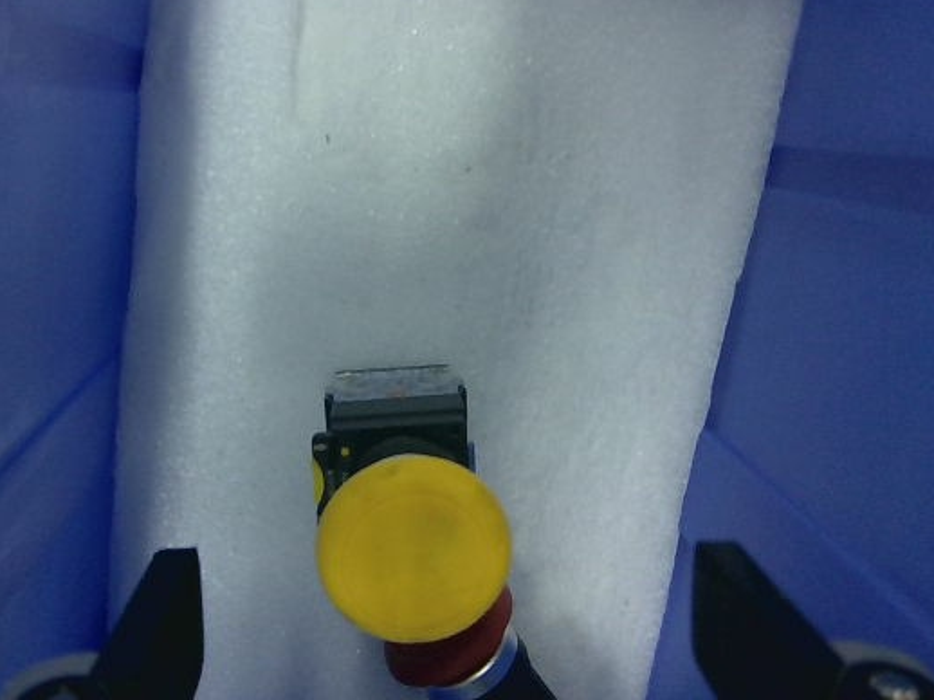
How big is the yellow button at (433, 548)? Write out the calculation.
Physical size ~ 3.8 cm
Edge pixels: (318, 548), (511, 548)
Size in the image = 511 - 318 = 193 px
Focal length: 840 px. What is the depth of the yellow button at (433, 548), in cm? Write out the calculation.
Distance from the camera = focal length * physical size / size in the image = 840 * 3.8 / 193 = 16.5 cm
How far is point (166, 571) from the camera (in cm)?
13.6
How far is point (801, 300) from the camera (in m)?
0.21
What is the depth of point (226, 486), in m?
0.24
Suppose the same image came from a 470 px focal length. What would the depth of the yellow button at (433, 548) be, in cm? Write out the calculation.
Distance from the camera = focal length * physical size / size in the image = 470 * 3.8 / 193 = 9.3 cm
